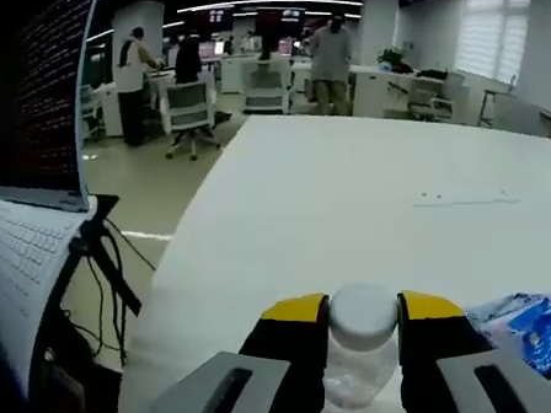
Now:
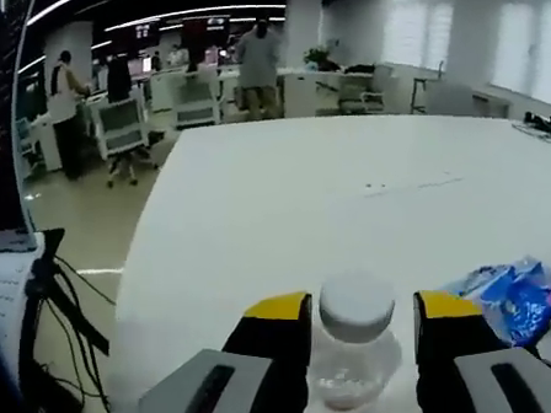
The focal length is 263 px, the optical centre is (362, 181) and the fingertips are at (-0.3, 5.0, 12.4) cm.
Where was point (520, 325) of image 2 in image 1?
[539, 358]
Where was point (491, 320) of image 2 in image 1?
[508, 345]
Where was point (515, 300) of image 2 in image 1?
[541, 333]
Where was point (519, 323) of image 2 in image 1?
[538, 357]
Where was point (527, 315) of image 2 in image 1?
[547, 350]
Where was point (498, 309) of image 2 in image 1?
[521, 338]
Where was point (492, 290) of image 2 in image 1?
[521, 319]
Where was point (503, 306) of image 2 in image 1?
[527, 337]
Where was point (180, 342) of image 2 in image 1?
[211, 316]
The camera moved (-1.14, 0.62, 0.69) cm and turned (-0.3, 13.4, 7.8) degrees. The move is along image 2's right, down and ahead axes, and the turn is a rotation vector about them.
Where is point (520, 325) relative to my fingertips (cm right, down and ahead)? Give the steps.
Match in image 1: (539, 358)
Lens distortion: too large to triangulate
Estimated depth ≈ 22.3 cm
Right of the camera ≈ 17.8 cm
Down from the camera ≈ 16.2 cm
Offset = (right, down, depth) - fingertips = (17.8, 16.2, 22.3) - (-0.3, 5.0, 12.4) = (18.1, 11.2, 9.9) cm
Between the fingers? no
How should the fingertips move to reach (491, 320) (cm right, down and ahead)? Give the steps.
Match in image 1: (508, 345)
Lens distortion: too large to triangulate
Estimated depth ≈ 22.6 cm
Right of the camera ≈ 13.7 cm
Down from the camera ≈ 14.8 cm
Offset = (right, down, depth) - fingertips = (13.7, 14.8, 22.6) - (-0.3, 5.0, 12.4) = (14.0, 9.8, 10.2) cm
Between the fingers? no
